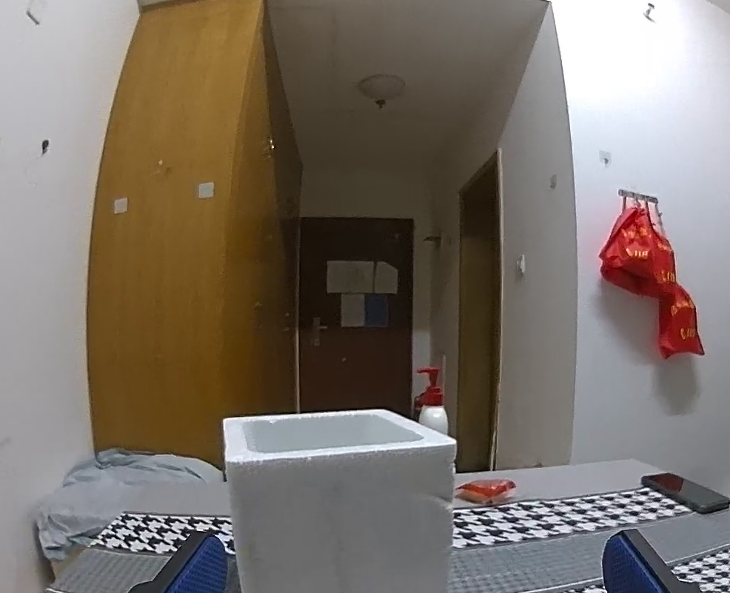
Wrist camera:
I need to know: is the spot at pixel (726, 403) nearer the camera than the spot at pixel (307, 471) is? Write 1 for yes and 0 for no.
0
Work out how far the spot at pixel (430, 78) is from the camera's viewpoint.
8.6ft
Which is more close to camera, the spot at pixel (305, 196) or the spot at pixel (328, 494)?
the spot at pixel (328, 494)
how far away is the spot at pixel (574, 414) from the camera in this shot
5.0ft
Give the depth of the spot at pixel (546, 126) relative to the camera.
6.0ft
